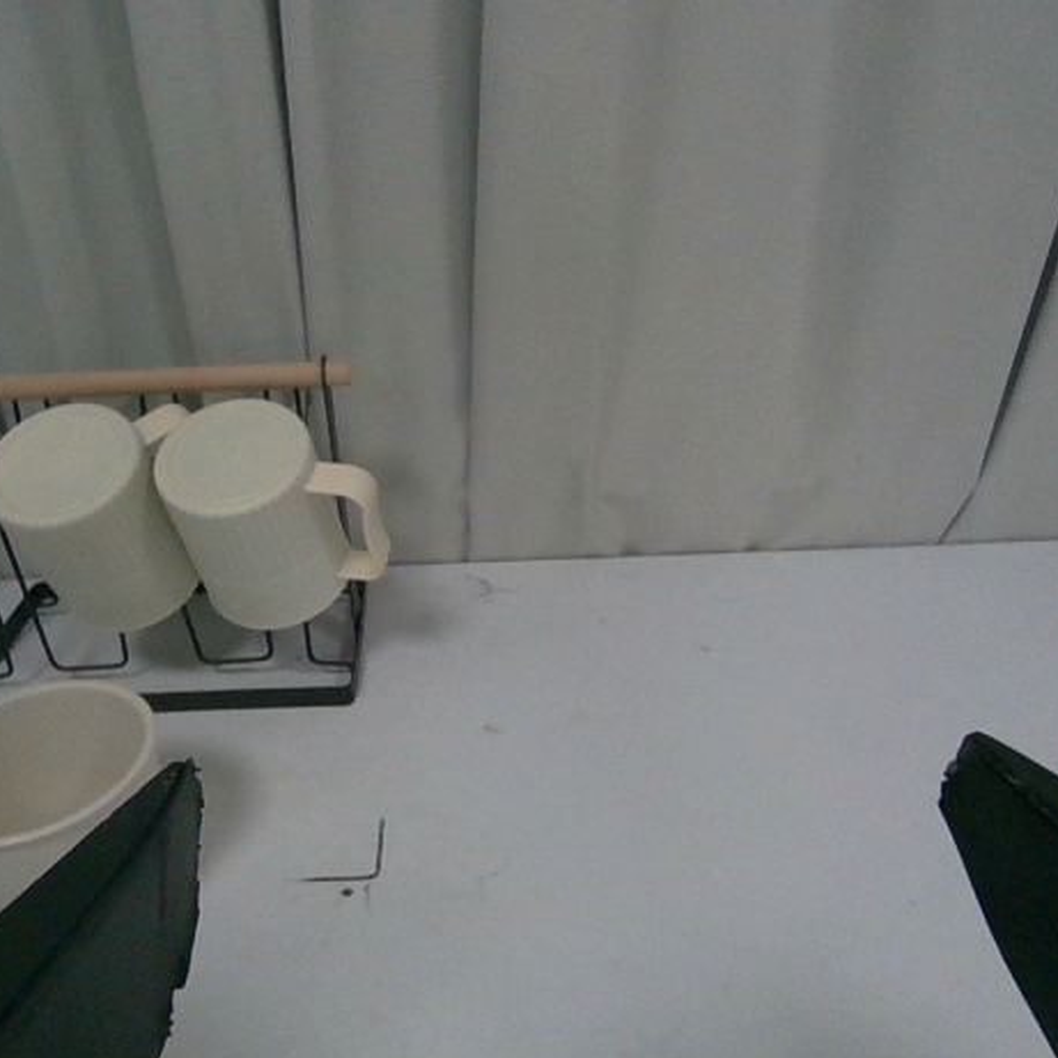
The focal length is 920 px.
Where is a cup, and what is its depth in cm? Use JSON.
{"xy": [244, 483], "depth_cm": 41.4}
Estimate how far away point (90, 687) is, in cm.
38.5
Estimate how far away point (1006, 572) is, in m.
0.61
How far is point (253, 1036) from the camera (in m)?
0.35
